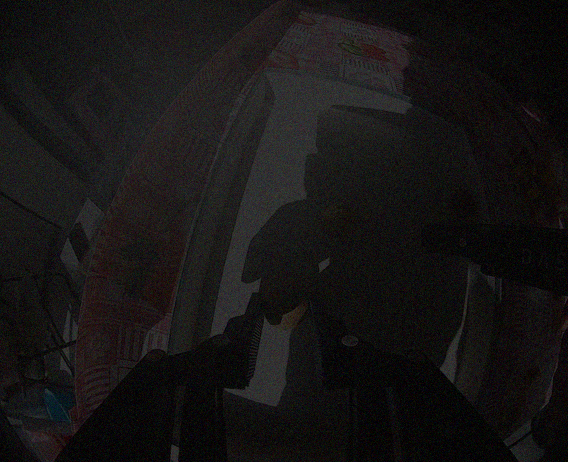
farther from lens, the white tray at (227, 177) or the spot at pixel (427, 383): the white tray at (227, 177)
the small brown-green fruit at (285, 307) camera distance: 11 cm
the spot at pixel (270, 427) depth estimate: 11 cm
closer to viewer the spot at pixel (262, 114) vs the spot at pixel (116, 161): the spot at pixel (262, 114)
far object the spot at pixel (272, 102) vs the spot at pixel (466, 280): the spot at pixel (272, 102)
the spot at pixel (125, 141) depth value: 88 cm
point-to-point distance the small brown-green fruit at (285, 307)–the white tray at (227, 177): 10 cm
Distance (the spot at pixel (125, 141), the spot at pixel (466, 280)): 142 cm
